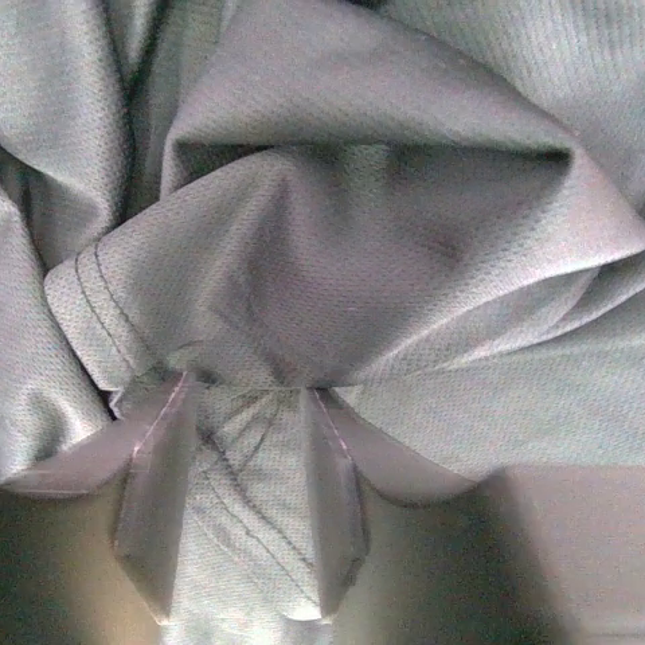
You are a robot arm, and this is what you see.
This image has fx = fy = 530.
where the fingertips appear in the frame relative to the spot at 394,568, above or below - Above
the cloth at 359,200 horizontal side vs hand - Right
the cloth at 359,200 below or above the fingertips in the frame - Above
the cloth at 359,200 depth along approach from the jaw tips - 1.2cm
